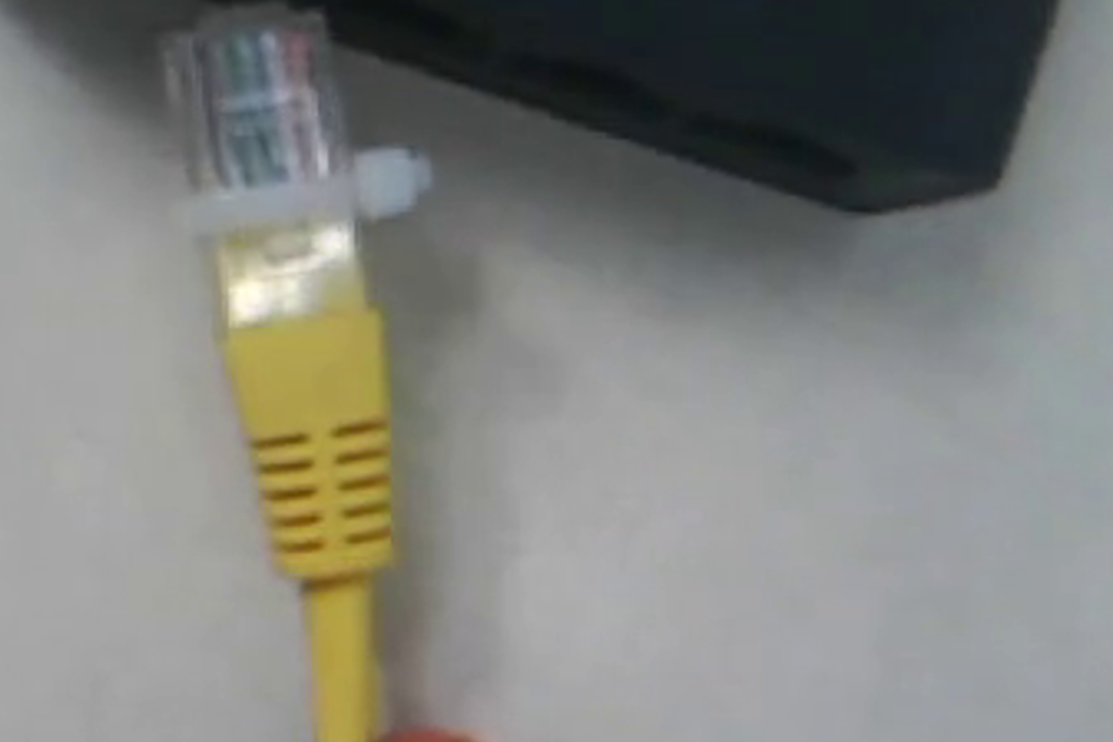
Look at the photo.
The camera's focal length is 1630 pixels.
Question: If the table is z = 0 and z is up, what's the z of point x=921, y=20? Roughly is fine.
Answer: It's 0.02 m up.

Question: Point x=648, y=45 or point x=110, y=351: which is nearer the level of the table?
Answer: Point x=110, y=351 is lower.

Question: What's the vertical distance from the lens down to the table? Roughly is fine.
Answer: It's 0.13 m up.

